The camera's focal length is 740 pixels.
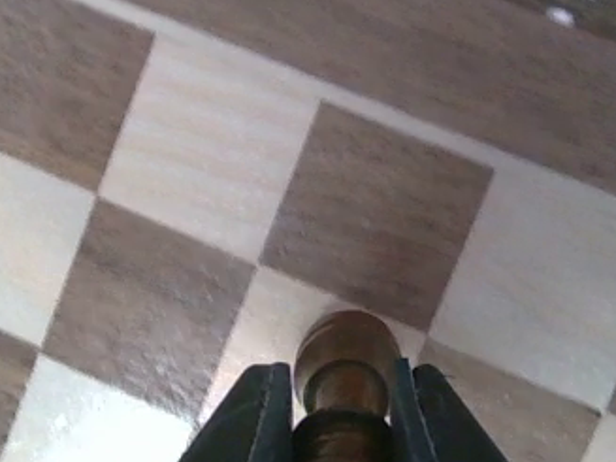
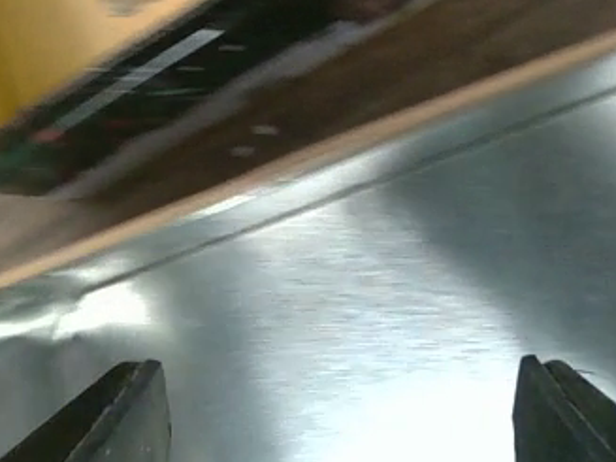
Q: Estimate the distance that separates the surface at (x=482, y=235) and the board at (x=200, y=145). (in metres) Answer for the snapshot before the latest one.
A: 0.049
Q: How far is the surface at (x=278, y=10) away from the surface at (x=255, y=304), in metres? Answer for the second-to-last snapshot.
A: 0.050
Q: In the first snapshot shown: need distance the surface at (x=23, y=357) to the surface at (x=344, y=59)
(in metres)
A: 0.077
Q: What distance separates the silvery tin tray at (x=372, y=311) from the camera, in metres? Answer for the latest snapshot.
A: 0.174
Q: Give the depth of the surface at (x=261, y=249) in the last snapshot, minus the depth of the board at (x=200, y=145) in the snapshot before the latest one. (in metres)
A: 0.059
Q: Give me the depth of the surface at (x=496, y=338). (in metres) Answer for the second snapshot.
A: 0.164
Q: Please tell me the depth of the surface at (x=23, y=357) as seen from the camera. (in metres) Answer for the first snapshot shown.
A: 0.135
